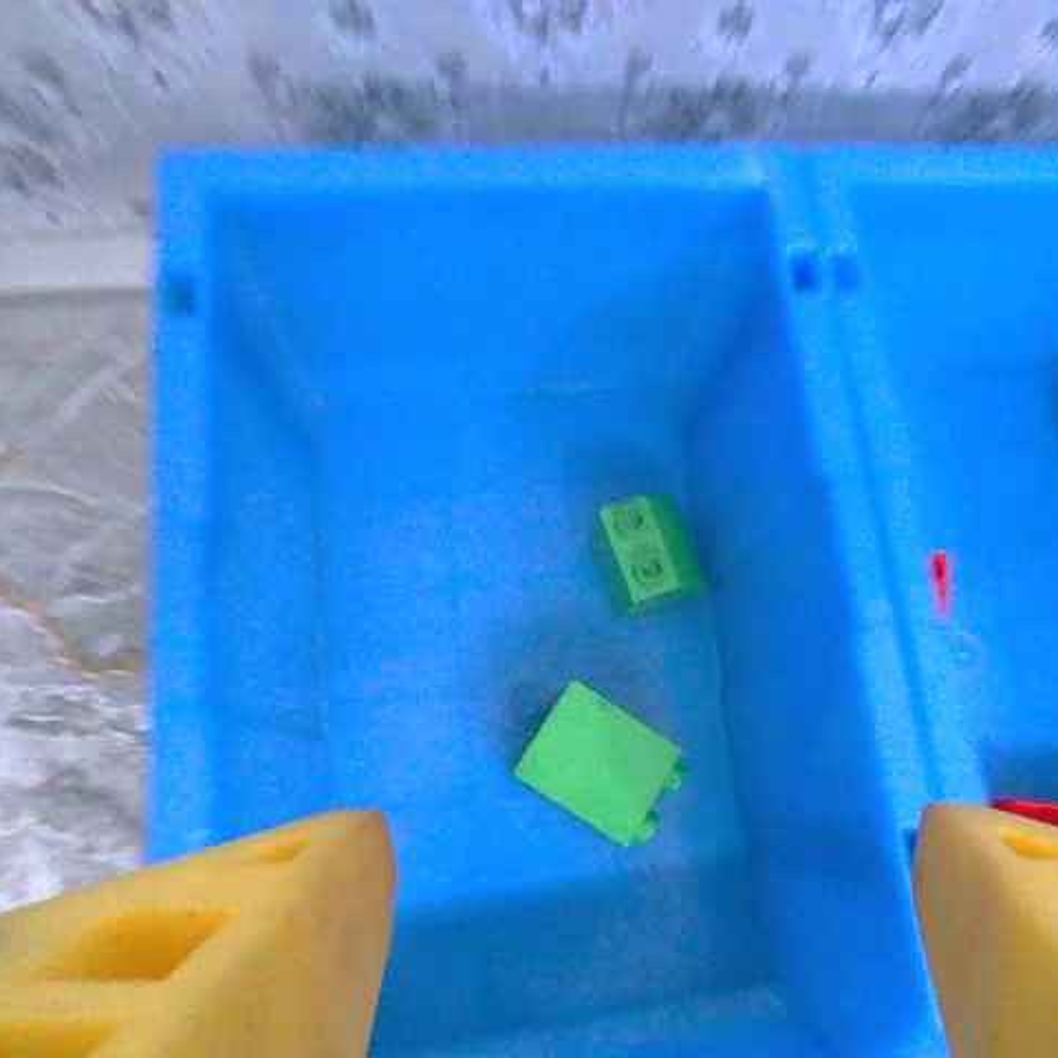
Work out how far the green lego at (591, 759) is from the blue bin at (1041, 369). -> ~0.235 m.
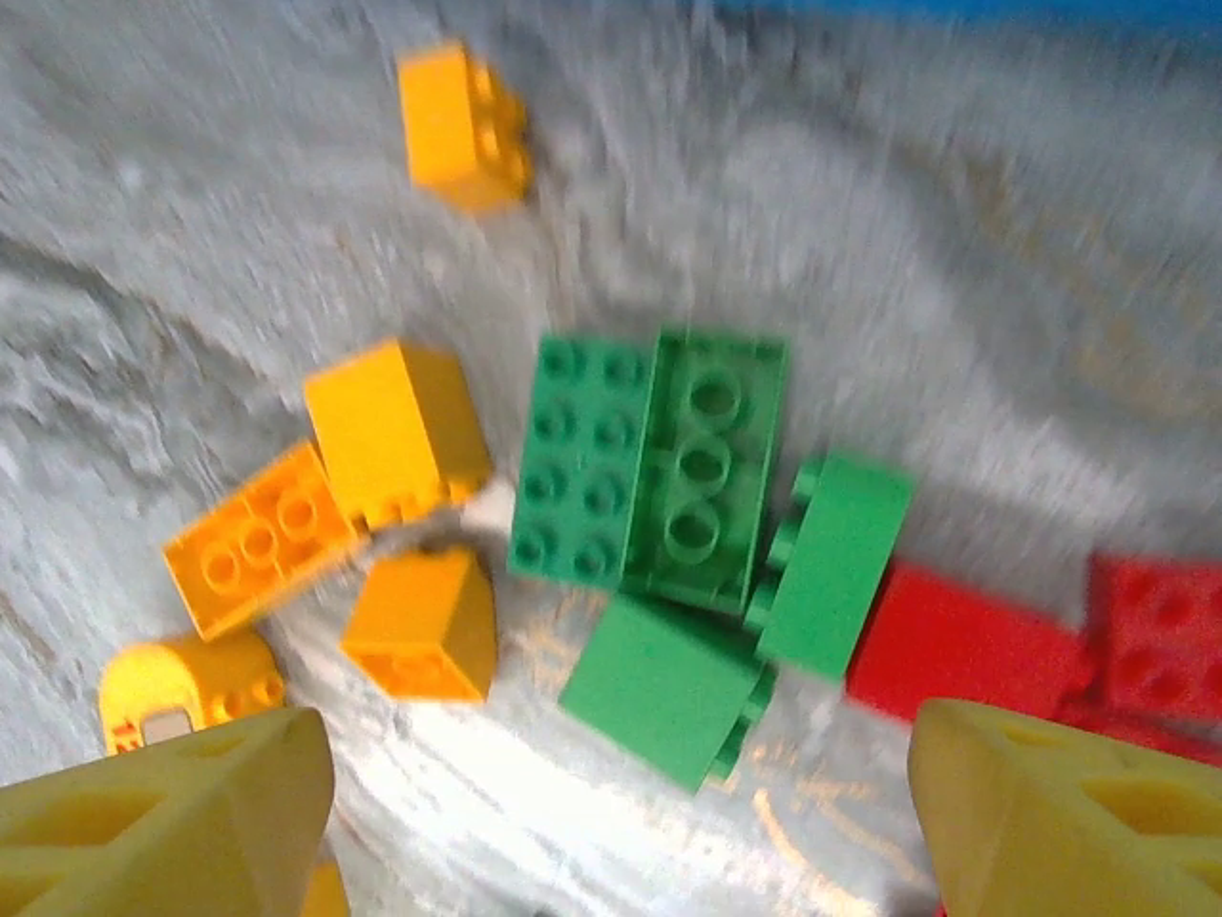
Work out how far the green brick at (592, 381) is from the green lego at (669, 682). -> ~0.075 m.
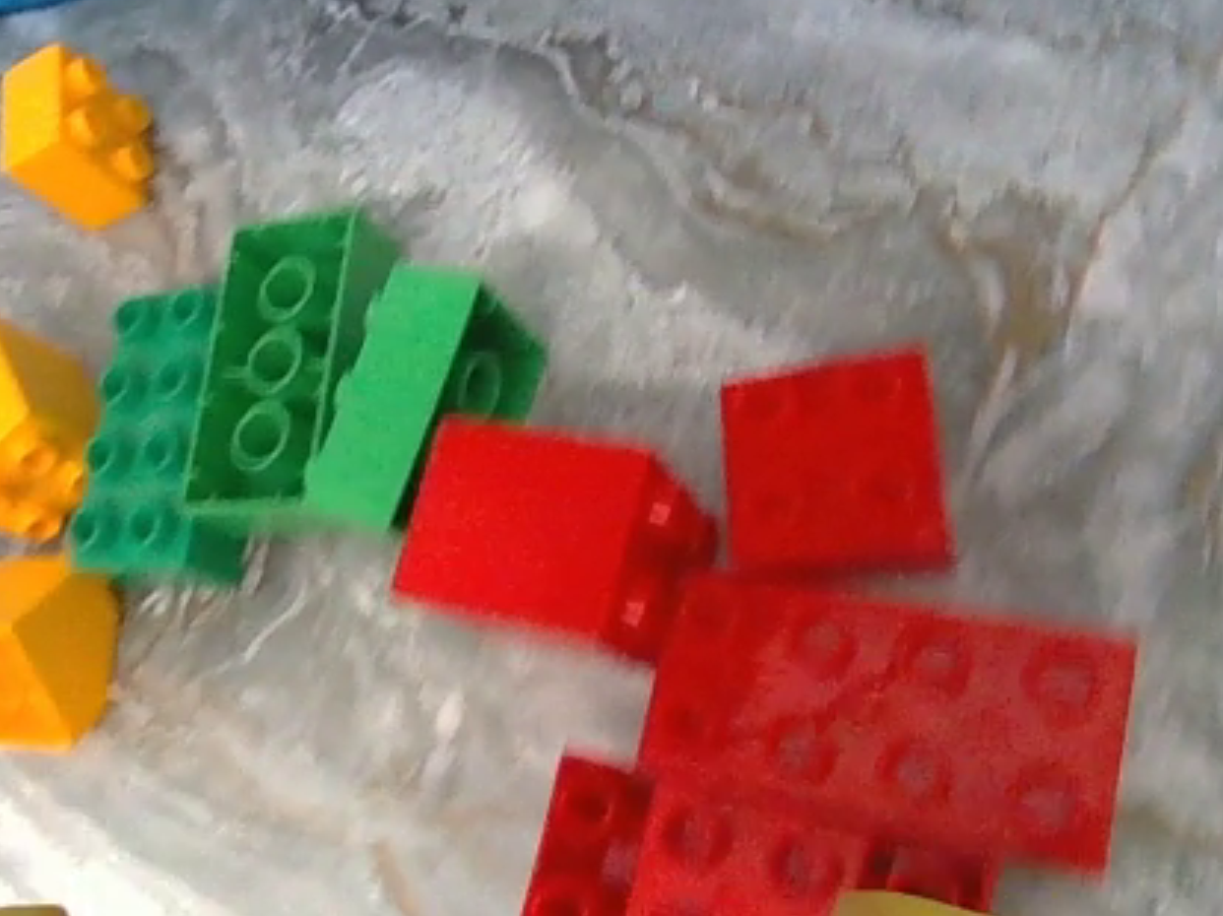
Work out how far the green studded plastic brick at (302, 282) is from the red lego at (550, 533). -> ~0.091 m.
